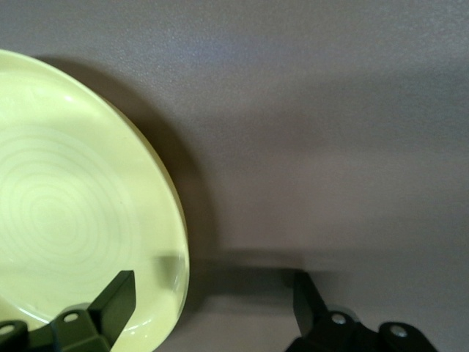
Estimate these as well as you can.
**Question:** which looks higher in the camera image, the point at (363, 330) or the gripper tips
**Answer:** The gripper tips.

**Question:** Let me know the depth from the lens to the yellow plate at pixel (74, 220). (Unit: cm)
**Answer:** Roughly 15.5 cm.

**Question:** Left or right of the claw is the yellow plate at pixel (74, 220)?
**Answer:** Left.

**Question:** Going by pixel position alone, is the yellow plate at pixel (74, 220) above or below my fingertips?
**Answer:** Above.

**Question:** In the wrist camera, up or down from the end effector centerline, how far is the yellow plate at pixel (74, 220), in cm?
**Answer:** 3.7 cm up.

